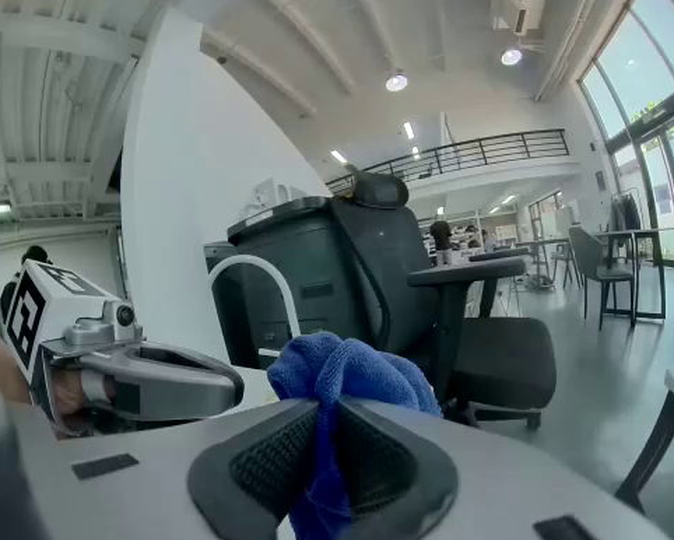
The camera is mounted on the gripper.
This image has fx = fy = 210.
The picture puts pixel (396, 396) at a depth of 0.098 m.
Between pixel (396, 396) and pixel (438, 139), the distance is 6.183 m.
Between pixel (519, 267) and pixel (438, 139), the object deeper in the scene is pixel (438, 139).
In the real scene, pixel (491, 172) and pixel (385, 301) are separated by 5.344 m, point to point.
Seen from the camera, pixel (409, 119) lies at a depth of 4.579 m.
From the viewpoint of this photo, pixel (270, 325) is 0.796 m away.
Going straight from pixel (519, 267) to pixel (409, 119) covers 5.899 m.
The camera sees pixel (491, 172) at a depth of 4.031 m.
